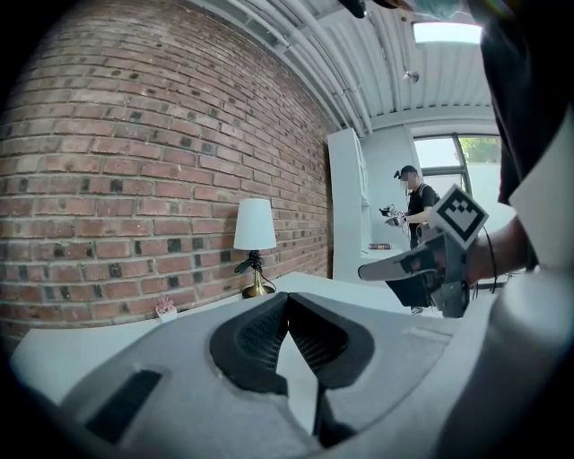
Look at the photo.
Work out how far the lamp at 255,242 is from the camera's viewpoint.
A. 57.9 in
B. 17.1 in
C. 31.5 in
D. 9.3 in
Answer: B
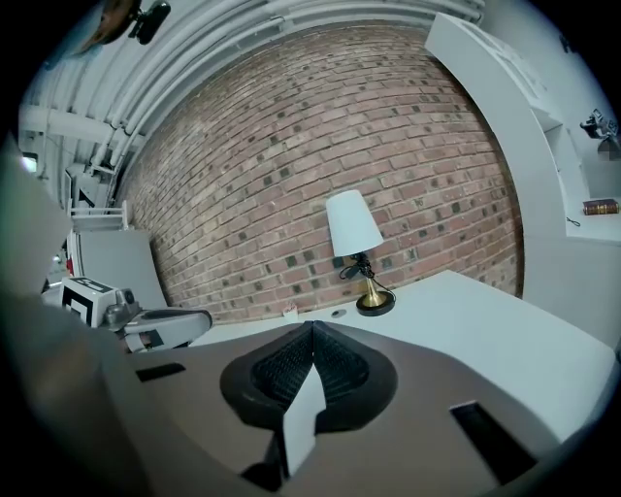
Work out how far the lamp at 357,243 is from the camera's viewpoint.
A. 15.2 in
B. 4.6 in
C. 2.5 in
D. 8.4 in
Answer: A
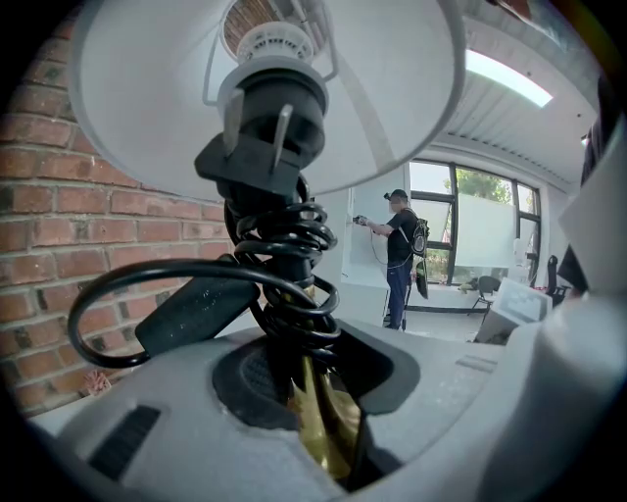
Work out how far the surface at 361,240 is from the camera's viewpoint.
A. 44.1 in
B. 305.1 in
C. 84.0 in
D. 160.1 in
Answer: C
